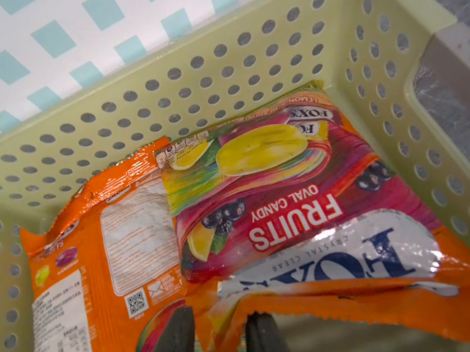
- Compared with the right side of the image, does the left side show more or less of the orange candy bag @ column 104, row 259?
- more
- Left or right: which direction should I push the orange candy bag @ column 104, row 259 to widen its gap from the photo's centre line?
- left
